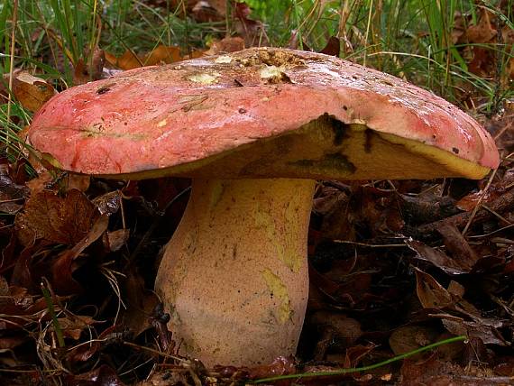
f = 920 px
the mushroom stem_width = 4.8 centimeters.
the pink mushroom cap max extent = 12.1 centimeters.
physical length of the mushroom = 13.1 centimeters.
length of the twig located at 479,202 = 3.0 centimeters.
